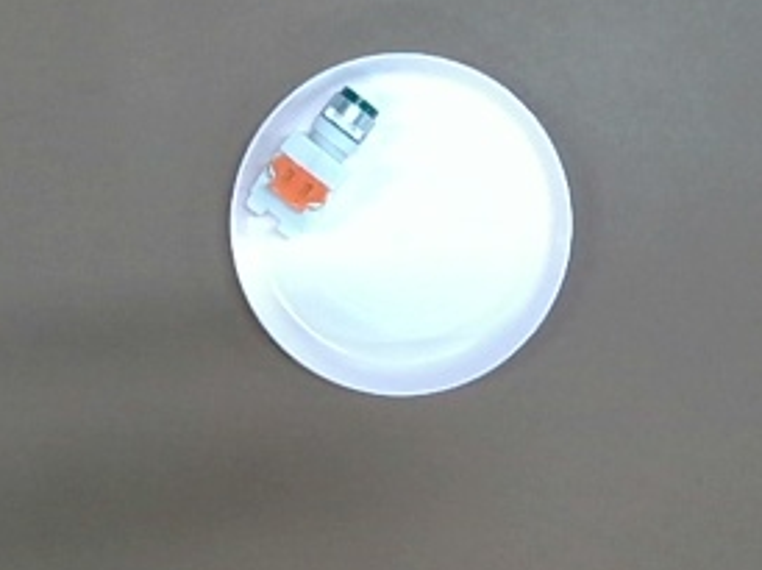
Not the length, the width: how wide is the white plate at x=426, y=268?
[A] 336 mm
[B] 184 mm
[B] 184 mm

